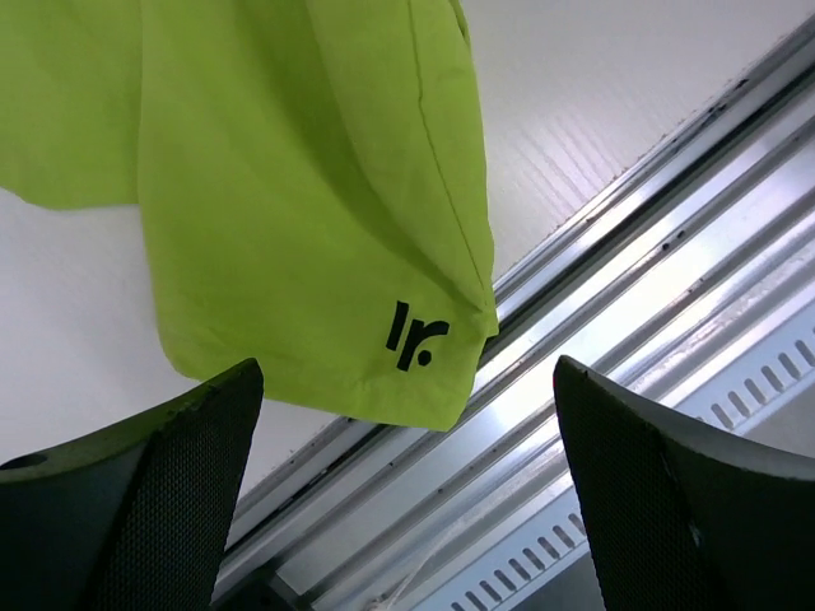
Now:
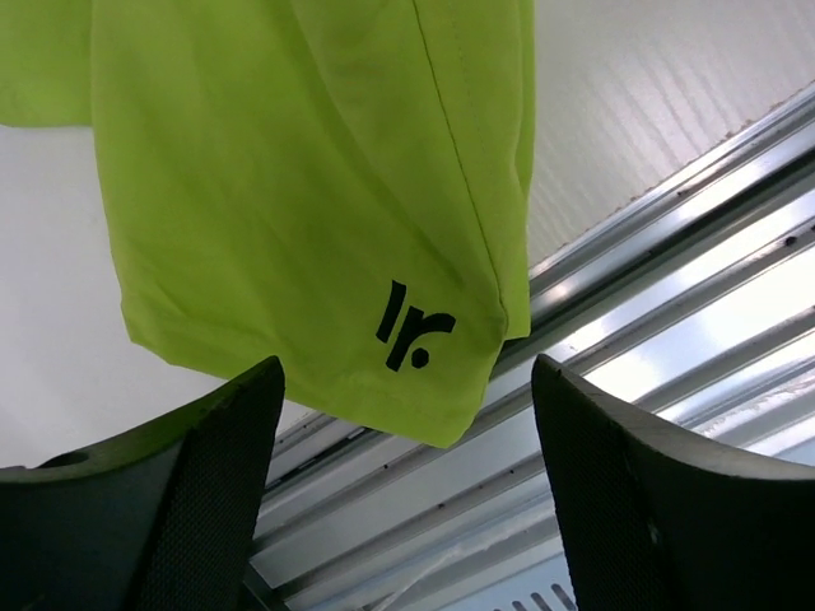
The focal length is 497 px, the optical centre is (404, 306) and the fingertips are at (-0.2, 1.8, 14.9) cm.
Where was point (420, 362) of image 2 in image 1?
[425, 361]
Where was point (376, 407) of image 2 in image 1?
[391, 405]
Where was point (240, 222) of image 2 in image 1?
[270, 272]
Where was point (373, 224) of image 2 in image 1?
[380, 262]
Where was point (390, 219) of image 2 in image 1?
[393, 256]
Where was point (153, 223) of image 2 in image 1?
[199, 278]
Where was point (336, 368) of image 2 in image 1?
[355, 377]
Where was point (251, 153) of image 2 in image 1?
[279, 217]
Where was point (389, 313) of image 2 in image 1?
[395, 327]
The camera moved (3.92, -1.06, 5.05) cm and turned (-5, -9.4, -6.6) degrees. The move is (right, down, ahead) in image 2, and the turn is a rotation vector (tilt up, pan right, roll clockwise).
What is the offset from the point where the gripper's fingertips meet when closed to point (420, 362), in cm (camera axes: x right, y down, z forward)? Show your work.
Same point in image 1: (425, 361)
Lens distortion: small
Without the rotation = (425, 361) rotated by (5, 9.4, 6.6) degrees = (503, 325)
Disparity in x = 503 - 420 = 83 px
Pixels from centre = 503 - 404 = 99 px
Depth = (focal length × move right - pixels from centre × move ahead) / disparity = (497 × 3.92 - 99 × 5.05) / 83 = (1948.24 - 499.95) / 83 = 1448.29 / 83 = 17.4 cm
Right of the camera = (x - centre x) × depth / focal length = (420 - 404) × 17.4 / 497 = 0.6 cm
Down from the camera = (y - centre y) × depth / focal length = (362 - 306) × 17.4 / 497 = 2.0 cm
From the fingertips = (right, down, depth) - fingertips = (0.6, 2.0, 17.4) - (-0.2, 1.8, 14.9) = (0.8, 0.2, 2.5) cm
Between the fingers? no
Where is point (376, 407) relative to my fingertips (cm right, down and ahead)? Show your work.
Same point in image 1: (391, 405)
Lens distortion: small
Without the rotation = (391, 405) rotated by (5, 9.4, 6.6) degrees = (464, 364)
Disparity in x = 464 - 376 = 88 px
Pixels from centre = 464 - 404 = 60 px
Depth = (focal length × move right - pixels from centre × move ahead) / disparity = (497 × 3.92 - 60 × 5.05) / 88 = (1948.24 - 303) / 88 = 1645.24 / 88 = 18.7 cm
Right of the camera = (x - centre x) × depth / focal length = (376 - 404) × 18.7 / 497 = -1.1 cm
Down from the camera = (y - centre y) × depth / focal length = (407 - 306) × 18.7 / 497 = 3.8 cm
From the fingertips = (right, down, depth) - fingertips = (-1.1, 3.8, 18.7) - (-0.2, 1.8, 14.9) = (-0.9, 2.0, 3.8) cm
Between the fingers? no
